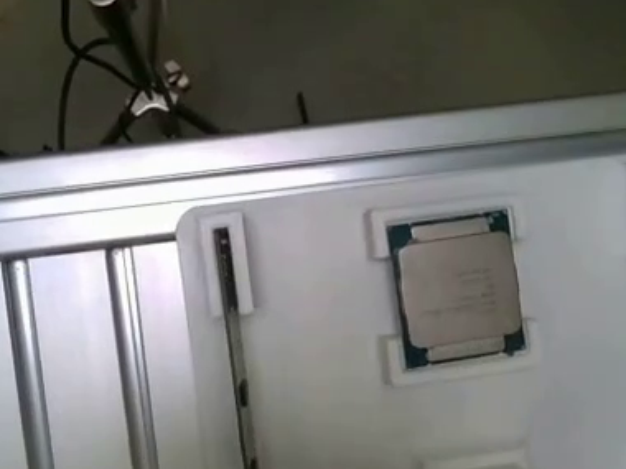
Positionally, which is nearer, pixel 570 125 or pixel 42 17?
pixel 570 125

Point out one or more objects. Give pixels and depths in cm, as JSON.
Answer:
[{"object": "single thin dark strip", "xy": [241, 371], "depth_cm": 22.6}, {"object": "white tray", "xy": [580, 403], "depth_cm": 25.6}]

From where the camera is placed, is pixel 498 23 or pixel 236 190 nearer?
pixel 236 190

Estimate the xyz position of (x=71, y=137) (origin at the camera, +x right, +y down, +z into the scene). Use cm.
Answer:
(-40.0, -16.1, 104.8)

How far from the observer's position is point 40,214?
23.9 centimetres

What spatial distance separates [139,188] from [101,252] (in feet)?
0.094

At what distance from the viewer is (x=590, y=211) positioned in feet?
0.855

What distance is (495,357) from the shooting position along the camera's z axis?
0.797 ft

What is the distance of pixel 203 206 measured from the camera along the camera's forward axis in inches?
9.46

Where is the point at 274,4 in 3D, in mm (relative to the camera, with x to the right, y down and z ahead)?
(-68, -390, 1113)

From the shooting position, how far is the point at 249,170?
0.826 feet

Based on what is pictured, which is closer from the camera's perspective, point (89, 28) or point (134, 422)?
point (134, 422)

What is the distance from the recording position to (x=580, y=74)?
46.62 inches

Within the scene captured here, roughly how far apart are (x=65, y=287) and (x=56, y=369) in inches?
1.24

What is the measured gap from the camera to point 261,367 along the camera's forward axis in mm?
240

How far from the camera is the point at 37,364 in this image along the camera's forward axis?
0.235 metres

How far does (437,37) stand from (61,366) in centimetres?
103.9

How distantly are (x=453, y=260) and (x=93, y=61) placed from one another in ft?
3.159
